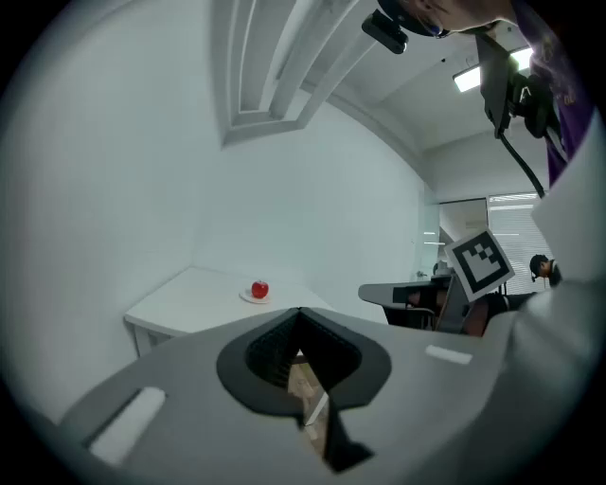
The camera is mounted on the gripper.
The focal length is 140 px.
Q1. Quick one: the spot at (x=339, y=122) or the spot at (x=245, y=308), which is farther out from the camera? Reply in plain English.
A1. The spot at (x=339, y=122).

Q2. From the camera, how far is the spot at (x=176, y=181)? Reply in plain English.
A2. The depth is 16.6 inches.

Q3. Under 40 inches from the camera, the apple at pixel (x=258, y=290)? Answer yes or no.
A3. yes

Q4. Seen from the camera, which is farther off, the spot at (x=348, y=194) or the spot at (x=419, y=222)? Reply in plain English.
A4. The spot at (x=419, y=222), I'd say.

